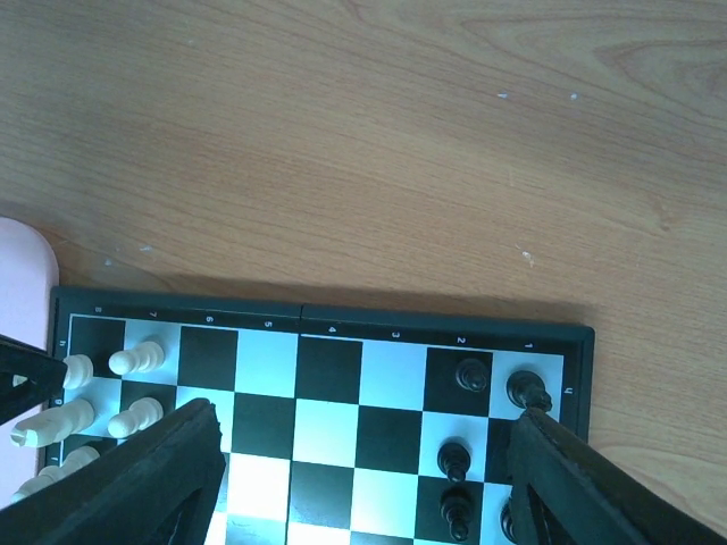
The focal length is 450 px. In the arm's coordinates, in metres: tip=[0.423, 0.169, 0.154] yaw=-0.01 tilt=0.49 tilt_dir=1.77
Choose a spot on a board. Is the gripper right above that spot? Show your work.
Board: at (339, 402)
Where the gripper would land: (398, 348)
Error right in the image ≈ -0.029 m
Error up in the image ≈ -0.027 m
Image right, in the arm's axes = (cos(yaw), sin(yaw)) = (cos(-0.01), sin(-0.01)) = (1.000, -0.010)
Image up, in the arm's axes = (-sin(yaw), cos(yaw)) = (0.010, 1.000)
Move = error right · image right + error up · image up = -0.029 · (1.000, -0.010) + (-0.027) · (0.010, 1.000) = (-0.029, -0.027) m
New position = tip + move = (0.423, 0.169) + (-0.029, -0.027) = (0.394, 0.142) m
Length of the move = √((-0.029)² + (-0.027)²) = 0.040 m
Lined up (within 0.02 m)? 0.040 ≥ 0.02, so no
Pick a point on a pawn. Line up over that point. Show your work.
Pawn: at (144, 411)
Where the gripper would land: (398, 348)
Error right in the image ≈ -0.127 m
Error up in the image ≈ -0.033 m
Image right, in the arm's axes = (cos(yaw), sin(yaw)) = (cos(-0.01), sin(-0.01)) = (1.000, -0.010)
Image up, in the arm's axes = (-sin(yaw), cos(yaw)) = (0.010, 1.000)
Move = error right · image right + error up · image up = -0.127 · (1.000, -0.010) + (-0.033) · (0.010, 1.000) = (-0.127, -0.032) m
New position = tip + move = (0.423, 0.169) + (-0.127, -0.032) = (0.296, 0.137) m
Length of the move = √((-0.127)² + (-0.032)²) = 0.131 m
Lined up before the move (within 0.02 m)? 0.131 ≥ 0.02, so no
